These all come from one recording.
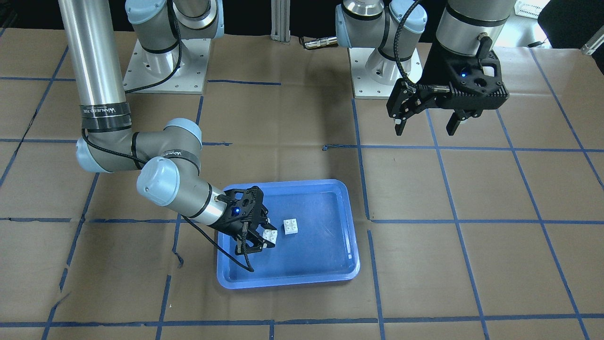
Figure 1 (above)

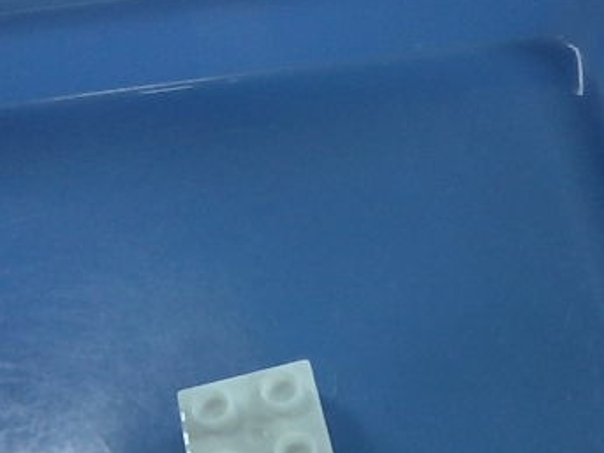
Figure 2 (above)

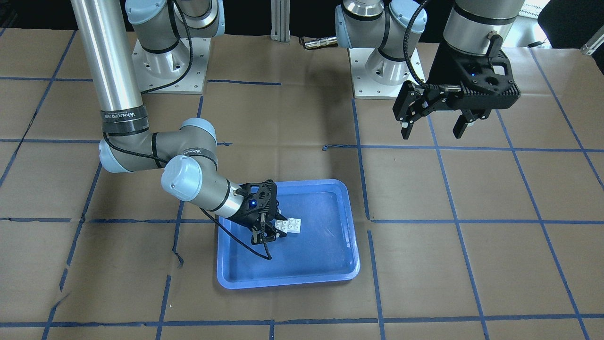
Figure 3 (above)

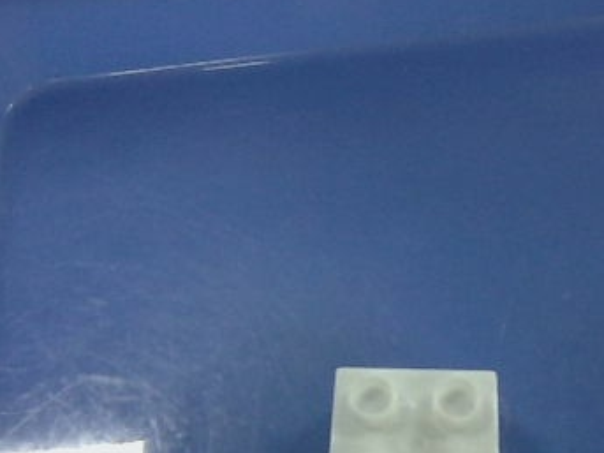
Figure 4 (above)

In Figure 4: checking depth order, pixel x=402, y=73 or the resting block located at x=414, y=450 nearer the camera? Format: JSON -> {"result": "resting block located at x=414, y=450"}
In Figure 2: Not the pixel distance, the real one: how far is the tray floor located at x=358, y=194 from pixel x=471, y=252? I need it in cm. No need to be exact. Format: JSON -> {"result_cm": 4}
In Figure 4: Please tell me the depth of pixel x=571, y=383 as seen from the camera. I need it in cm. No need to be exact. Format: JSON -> {"result_cm": 17}
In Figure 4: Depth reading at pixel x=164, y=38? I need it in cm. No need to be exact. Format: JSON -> {"result_cm": 24}
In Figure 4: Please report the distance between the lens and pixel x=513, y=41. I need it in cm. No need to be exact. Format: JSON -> {"result_cm": 23}
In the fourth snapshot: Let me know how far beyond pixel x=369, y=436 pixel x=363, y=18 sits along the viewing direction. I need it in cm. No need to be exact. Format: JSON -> {"result_cm": 8}
